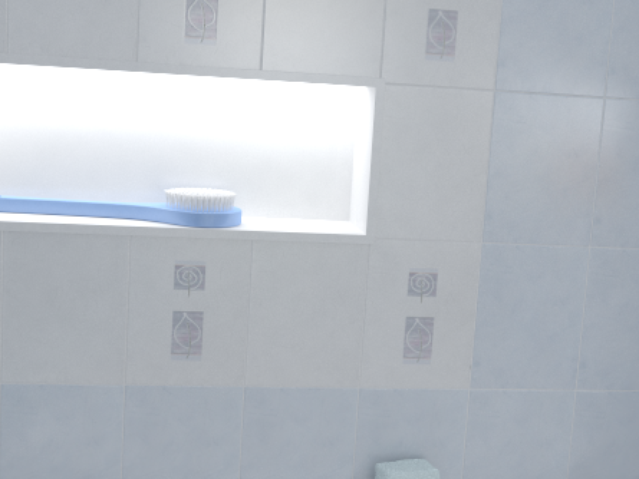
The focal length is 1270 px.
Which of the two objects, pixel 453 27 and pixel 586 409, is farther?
pixel 586 409

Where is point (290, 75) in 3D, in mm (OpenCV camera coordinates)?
(-59, -341, 2658)

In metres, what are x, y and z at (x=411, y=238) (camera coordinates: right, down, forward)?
(0.20, 0.00, 2.76)

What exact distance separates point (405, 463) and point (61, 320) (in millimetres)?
804

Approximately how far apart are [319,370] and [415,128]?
57 cm

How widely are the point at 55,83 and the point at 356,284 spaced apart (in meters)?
0.78

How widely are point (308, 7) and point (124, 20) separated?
0.37 m

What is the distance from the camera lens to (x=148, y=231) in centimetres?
266

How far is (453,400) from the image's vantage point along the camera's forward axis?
2836 mm

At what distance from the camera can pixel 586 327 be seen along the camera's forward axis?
2860 millimetres

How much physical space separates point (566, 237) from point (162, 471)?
102cm

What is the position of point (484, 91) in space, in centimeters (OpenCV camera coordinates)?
(36, -32, 273)

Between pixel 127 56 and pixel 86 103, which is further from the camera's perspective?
pixel 86 103

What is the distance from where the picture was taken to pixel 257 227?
9.02 feet

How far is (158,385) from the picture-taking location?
2727 mm

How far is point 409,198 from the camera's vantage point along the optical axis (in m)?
2.75

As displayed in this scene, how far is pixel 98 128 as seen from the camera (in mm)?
2810

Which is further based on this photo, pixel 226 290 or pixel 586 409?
pixel 586 409

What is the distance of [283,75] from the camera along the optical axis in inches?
105

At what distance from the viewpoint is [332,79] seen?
2672 mm

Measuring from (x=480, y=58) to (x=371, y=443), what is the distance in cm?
88
